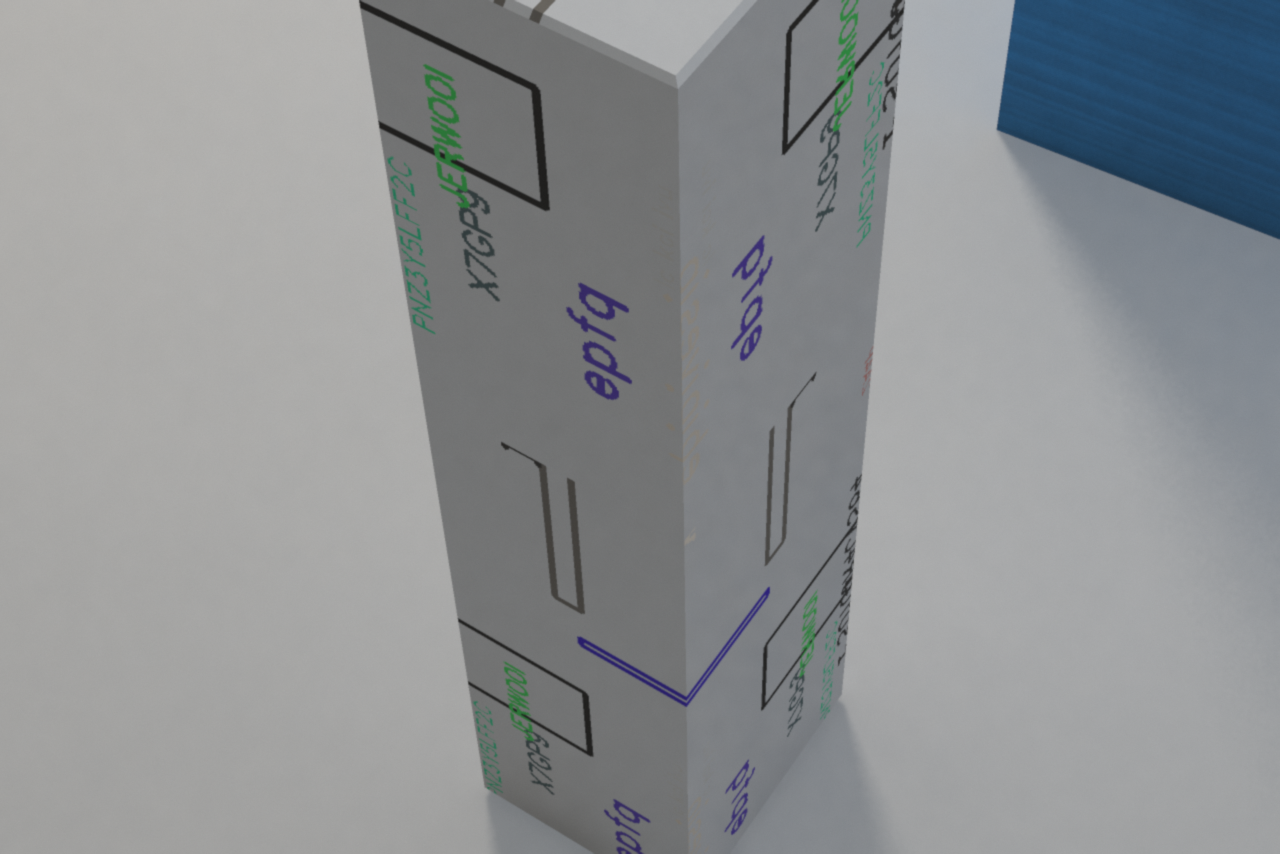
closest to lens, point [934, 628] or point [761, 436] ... point [761, 436]
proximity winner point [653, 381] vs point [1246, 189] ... point [653, 381]
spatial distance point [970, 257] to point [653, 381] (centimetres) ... 21
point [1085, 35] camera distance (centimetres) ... 46
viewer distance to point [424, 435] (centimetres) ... 45
